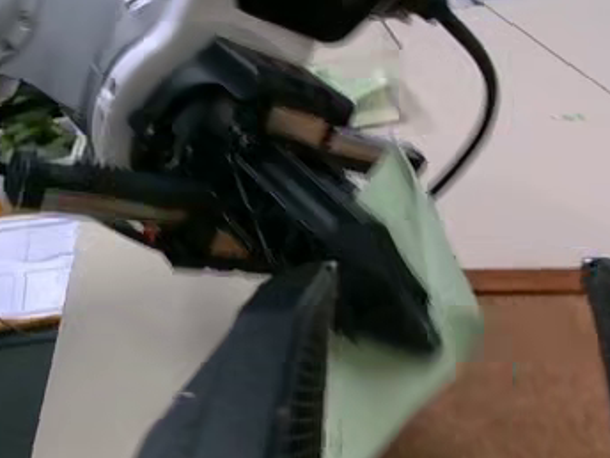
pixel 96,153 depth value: 21.1 centimetres
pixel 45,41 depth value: 24.5 centimetres
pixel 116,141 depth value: 20.3 centimetres
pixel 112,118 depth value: 20.0 centimetres
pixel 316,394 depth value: 8.1 centimetres
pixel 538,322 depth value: 29.1 centimetres
